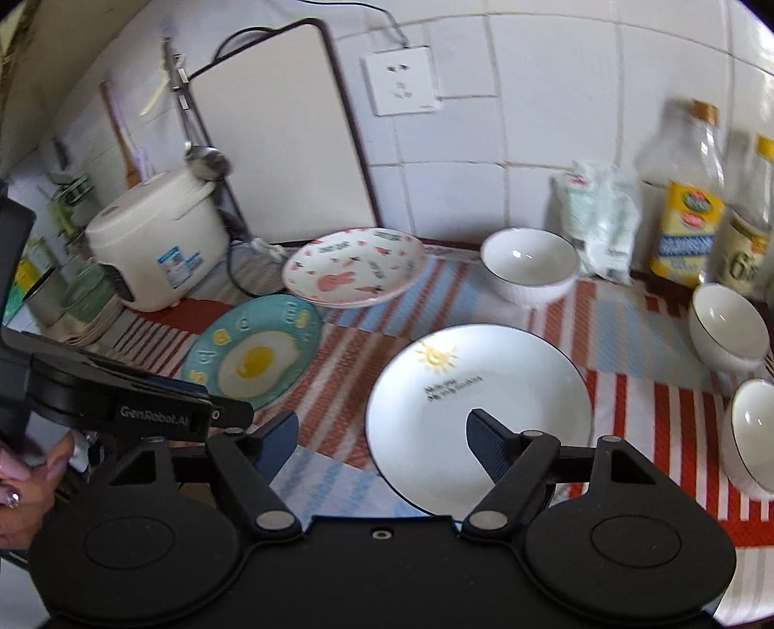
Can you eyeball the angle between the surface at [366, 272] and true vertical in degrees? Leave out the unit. 83
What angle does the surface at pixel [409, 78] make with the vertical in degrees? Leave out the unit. 1
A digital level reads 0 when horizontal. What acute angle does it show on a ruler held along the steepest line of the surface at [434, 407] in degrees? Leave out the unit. 8
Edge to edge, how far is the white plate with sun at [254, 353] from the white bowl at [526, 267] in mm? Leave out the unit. 200
